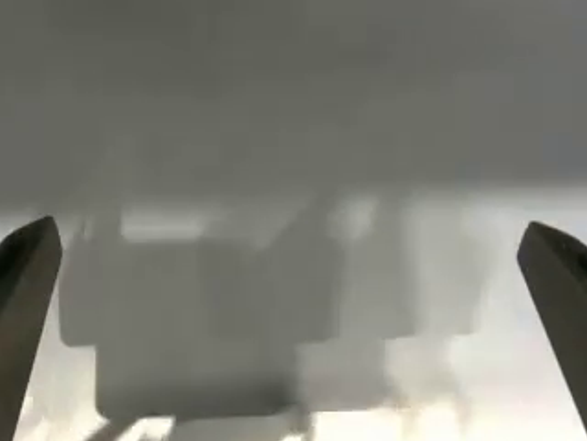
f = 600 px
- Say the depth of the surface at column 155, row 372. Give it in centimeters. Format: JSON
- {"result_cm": 18.4}
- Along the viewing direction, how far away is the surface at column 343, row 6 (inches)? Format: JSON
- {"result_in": 8.9}
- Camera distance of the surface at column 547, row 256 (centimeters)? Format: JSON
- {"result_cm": 11.7}
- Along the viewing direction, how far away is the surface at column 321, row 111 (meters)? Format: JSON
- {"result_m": 0.214}
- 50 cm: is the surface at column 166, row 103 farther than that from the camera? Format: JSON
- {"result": false}
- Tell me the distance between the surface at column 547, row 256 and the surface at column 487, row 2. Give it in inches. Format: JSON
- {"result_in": 5.8}
